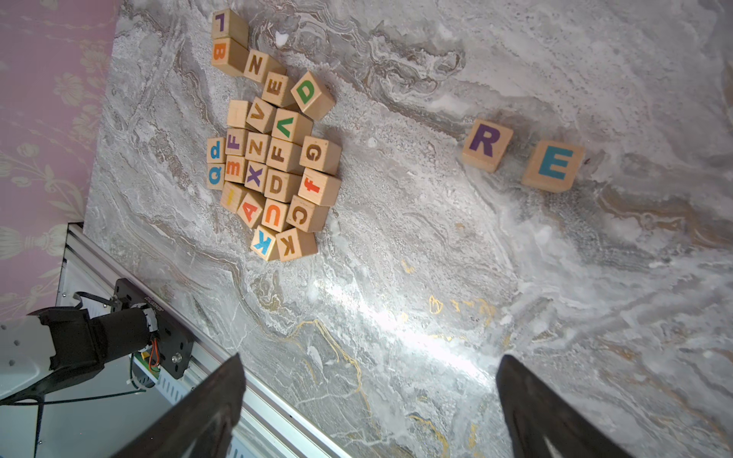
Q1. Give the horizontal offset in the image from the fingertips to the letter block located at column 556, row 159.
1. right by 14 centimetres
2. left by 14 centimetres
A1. 1

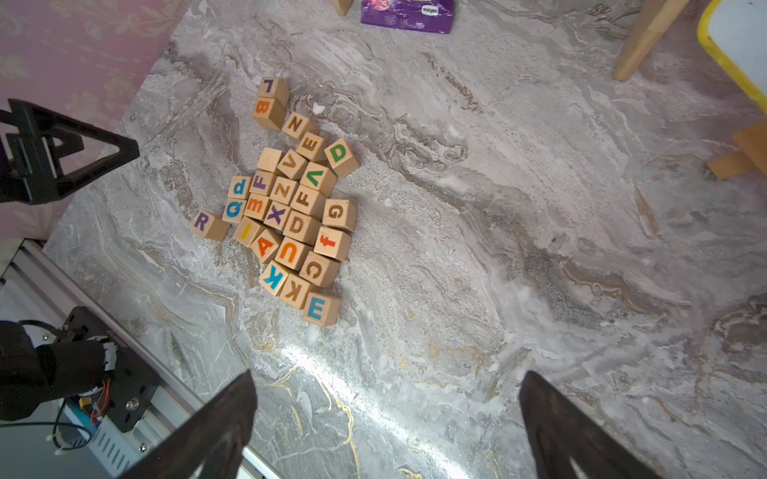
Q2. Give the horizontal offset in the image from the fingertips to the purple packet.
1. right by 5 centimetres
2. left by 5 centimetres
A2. 1

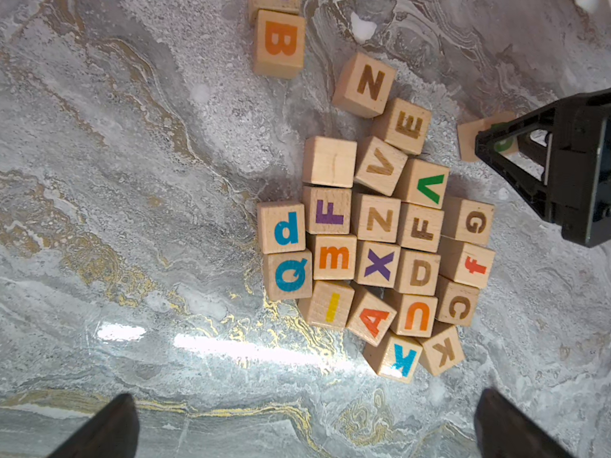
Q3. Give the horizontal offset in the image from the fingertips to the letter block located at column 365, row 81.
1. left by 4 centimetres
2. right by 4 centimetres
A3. 2

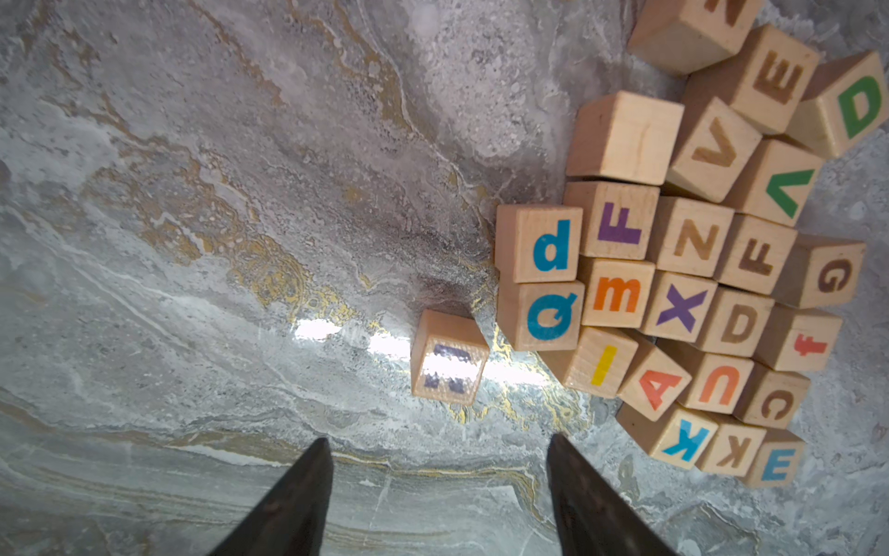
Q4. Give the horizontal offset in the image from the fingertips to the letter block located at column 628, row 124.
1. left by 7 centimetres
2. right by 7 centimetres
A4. 2

